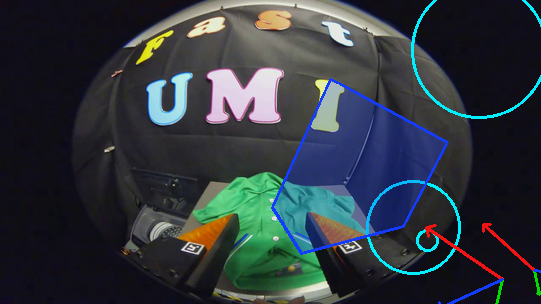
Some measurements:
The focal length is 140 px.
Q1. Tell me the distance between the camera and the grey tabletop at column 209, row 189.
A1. approx. 32.2 cm

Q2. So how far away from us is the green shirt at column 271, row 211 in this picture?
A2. approx. 24.3 cm

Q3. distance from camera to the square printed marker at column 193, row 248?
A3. approx. 5.9 cm

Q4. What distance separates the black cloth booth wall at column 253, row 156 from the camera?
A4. approx. 68.2 cm

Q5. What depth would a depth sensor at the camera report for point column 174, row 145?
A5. approx. 60.8 cm

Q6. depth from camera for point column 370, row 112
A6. approx. 59.0 cm

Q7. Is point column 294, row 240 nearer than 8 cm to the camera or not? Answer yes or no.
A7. no

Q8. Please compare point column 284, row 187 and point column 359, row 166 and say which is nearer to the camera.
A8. point column 284, row 187

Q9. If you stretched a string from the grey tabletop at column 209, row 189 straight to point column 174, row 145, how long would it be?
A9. approx. 50.3 cm

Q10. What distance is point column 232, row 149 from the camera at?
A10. approx. 65.6 cm

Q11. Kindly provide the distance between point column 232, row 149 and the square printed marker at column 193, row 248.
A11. approx. 62.7 cm

